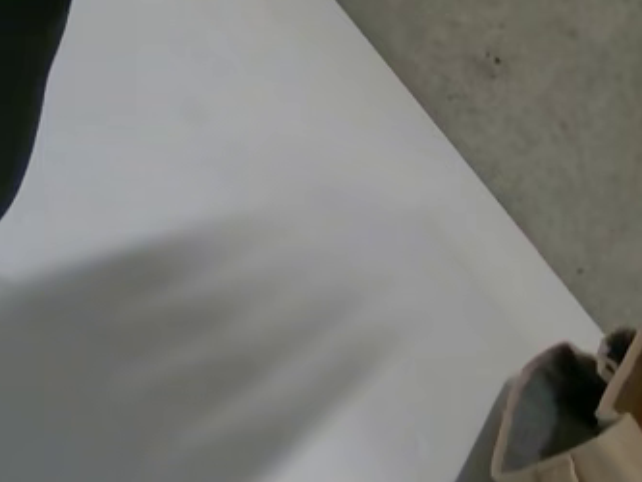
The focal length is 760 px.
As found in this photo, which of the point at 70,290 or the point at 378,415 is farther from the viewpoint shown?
the point at 378,415

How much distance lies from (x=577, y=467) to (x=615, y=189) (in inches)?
17.00

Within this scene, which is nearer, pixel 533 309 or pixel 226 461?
pixel 226 461

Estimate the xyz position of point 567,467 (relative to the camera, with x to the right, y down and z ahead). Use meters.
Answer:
(0.076, 0.070, 0.231)

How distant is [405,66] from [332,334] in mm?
402

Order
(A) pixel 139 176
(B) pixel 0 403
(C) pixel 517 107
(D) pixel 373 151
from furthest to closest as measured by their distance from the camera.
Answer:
(C) pixel 517 107 → (D) pixel 373 151 → (A) pixel 139 176 → (B) pixel 0 403

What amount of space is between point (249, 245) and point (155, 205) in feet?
0.151

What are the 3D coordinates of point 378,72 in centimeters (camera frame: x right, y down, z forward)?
(5.0, -14.4, 64.2)

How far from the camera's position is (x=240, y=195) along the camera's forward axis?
1.129ft

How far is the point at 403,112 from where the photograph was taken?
2.030 ft

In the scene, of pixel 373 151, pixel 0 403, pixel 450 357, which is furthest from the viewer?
pixel 373 151

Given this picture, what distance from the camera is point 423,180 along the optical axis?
1.776ft

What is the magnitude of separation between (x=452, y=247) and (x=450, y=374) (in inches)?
5.30

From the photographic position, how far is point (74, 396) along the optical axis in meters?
0.219

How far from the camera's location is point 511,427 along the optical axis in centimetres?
32.3

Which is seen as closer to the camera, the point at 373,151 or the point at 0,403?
the point at 0,403

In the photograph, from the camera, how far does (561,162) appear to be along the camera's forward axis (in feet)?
2.061

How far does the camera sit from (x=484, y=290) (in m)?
0.493

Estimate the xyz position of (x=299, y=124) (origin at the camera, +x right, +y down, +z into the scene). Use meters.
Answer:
(-0.012, -0.068, 0.443)

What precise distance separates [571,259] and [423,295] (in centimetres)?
27.6

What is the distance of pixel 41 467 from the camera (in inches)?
7.87

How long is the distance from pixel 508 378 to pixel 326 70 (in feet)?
0.824

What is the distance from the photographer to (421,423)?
0.334 meters
